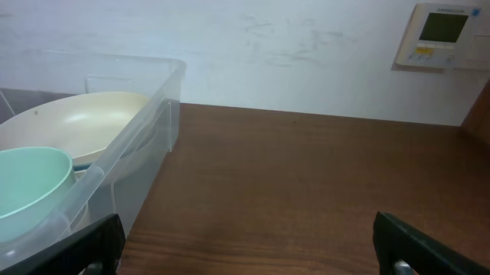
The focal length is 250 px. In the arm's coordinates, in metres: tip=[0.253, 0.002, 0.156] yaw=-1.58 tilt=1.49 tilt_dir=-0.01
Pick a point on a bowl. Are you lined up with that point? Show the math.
Bowl: at (36, 167)
Going straight down, the gripper lands: below the picture
Offset right in the picture ≈ -0.156 m
Offset up in the picture ≈ 0.086 m
Picture right, in the arm's axes = (cos(yaw), sin(yaw)) = (cos(-1.58), sin(-1.58)) = (-0.009, -1.000)
Picture up, in the arm's axes = (-sin(yaw), cos(yaw)) = (1.000, -0.009)
Move = offset right × picture right + offset up × picture up = -0.156 × (-0.009, -1.000) + 0.086 × (1.000, -0.009) = (0.087, 0.155) m
New position = tip + move = (0.253, 0.002) + (0.087, 0.155) = (0.340, 0.157) m
Length of the move = √(0.087² + 0.155²) = 0.178 m
Lined up (within 0.02 m)? 0.178 ≥ 0.02, so no
